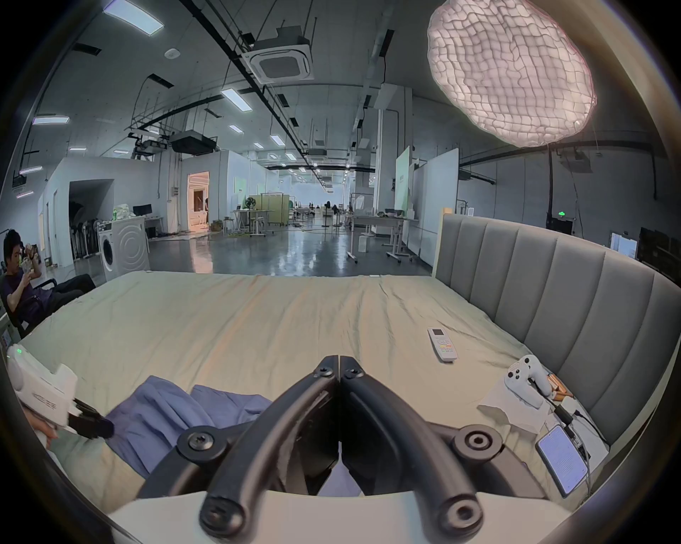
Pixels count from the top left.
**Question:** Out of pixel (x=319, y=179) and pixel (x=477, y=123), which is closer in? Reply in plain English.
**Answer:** Between pixel (x=319, y=179) and pixel (x=477, y=123), the lens is nearest to pixel (x=477, y=123).

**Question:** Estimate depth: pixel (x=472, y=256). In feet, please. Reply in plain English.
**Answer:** The distance between the lens and pixel (x=472, y=256) is 2.3 feet.

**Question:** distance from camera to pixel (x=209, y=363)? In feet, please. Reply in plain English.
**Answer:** Pixel (x=209, y=363) appears at a camera distance of 1.2 feet.

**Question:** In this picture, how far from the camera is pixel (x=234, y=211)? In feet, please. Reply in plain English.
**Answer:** Looking through the camera, pixel (x=234, y=211) is about 19.3 feet away.

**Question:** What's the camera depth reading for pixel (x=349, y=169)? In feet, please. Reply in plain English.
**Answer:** Along the camera's viewing axis, pixel (x=349, y=169) is 21.6 feet out.

